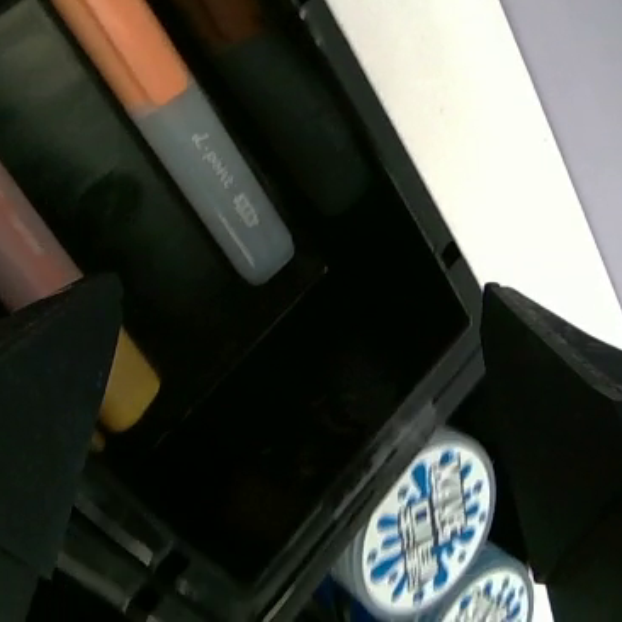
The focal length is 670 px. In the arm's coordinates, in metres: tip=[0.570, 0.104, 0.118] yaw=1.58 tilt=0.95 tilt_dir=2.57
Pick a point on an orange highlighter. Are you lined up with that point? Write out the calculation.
Orange highlighter: at (97, 0)
Going straight down, the gripper lands at: (137, 239)
Offset right in the image ~ -0.017 m
Offset up in the image ~ 0.073 m
Image right, in the arm's axes = (cos(yaw), sin(yaw)) = (cos(1.58), sin(1.58)) = (-0.009, 1.000)
Image up, in the arm's axes = (-sin(yaw), cos(yaw)) = (-1.000, -0.009)
Move = offset right * image right + offset up * image up = -0.017 * (-0.009, 1.000) + 0.073 * (-1.000, -0.009) = (-0.073, -0.018) m
Target = tip + move = (0.570, 0.104) + (-0.073, -0.018) = (0.497, 0.086) m
Length of the move = sqrt((-0.073)**2 + (-0.018)**2) = 0.075 m
Lined up (within 0.02 m)? 0.075 >= 0.02, so no
